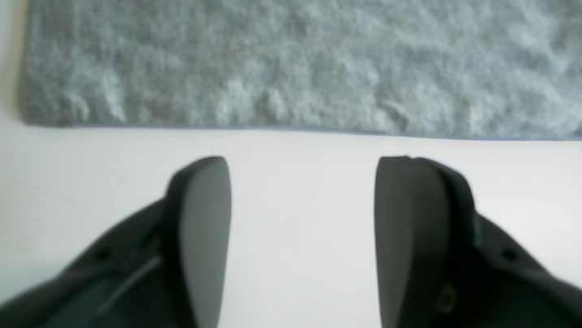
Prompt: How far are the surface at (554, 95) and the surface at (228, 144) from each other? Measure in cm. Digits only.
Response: 11.1

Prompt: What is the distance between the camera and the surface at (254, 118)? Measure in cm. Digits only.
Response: 13.9

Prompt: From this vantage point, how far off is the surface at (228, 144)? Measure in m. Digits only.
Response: 0.138

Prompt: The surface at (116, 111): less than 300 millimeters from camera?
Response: yes

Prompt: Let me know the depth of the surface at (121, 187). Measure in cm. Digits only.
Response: 13.2

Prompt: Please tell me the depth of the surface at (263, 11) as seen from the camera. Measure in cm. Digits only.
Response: 15.2

